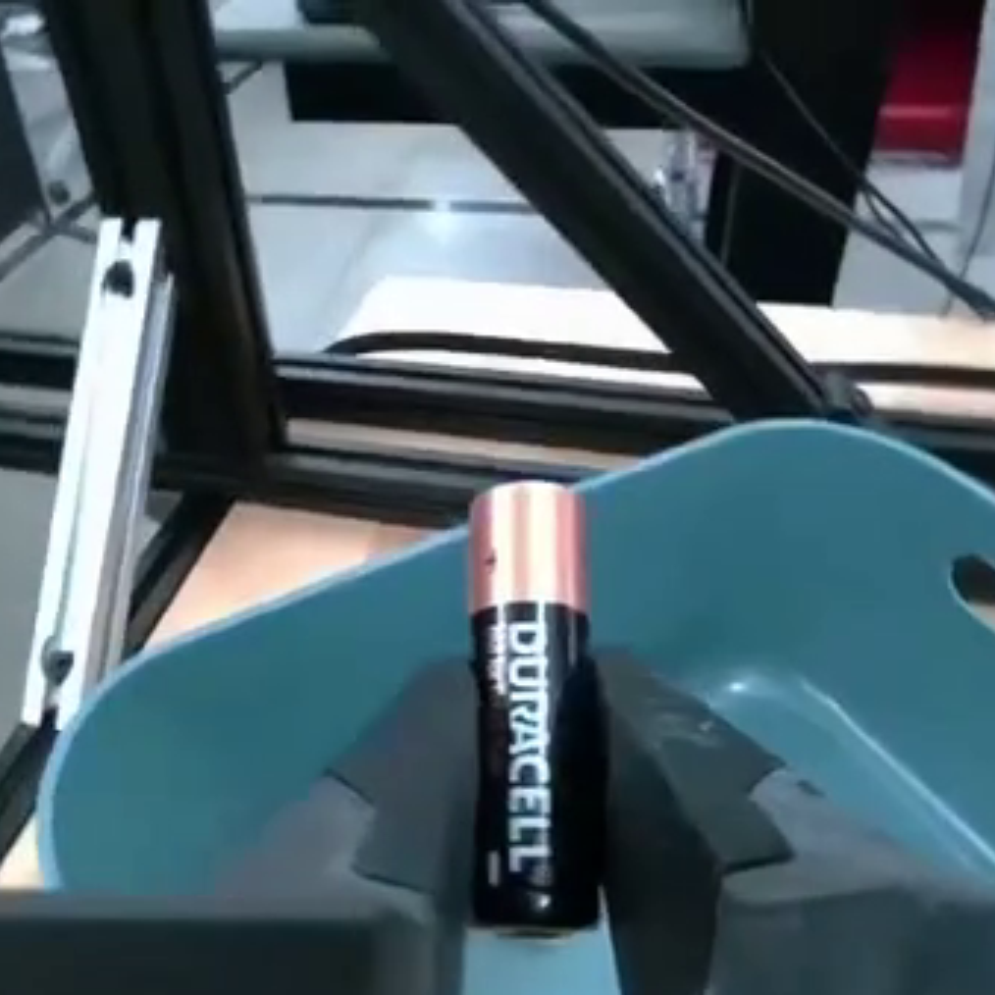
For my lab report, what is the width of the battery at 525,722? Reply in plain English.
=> The battery at 525,722 has a width of 0.5 inches.
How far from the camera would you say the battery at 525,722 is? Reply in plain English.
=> The camera depth at the battery at 525,722 is 3.6 inches.
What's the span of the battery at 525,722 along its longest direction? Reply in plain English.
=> The physical length of the battery at 525,722 comes to roughly 1.8 inches.
